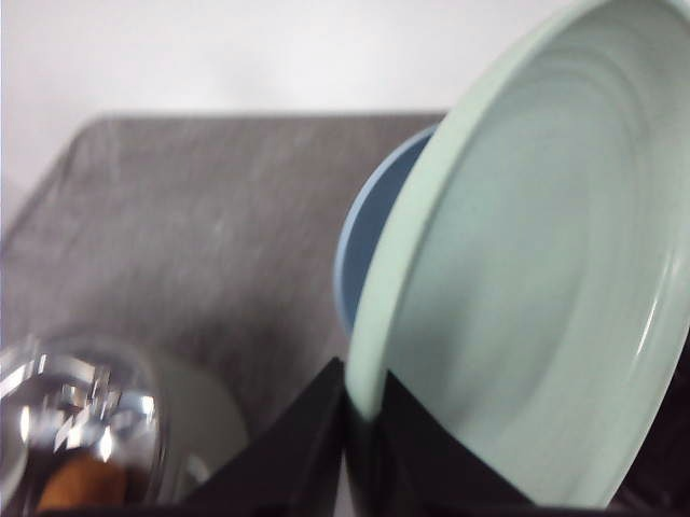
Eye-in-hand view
How far off is the potato at x=76, y=486 from whoever took this picture?
385 mm
How much distance separates the camera from the green plate at x=528, y=292?
180 mm
How much farther from the camera is the surface at x=292, y=109 than the surface at x=580, y=441?
484 mm
How far does the potato at x=76, y=486 sit from the green plate at x=528, y=292?
389 mm
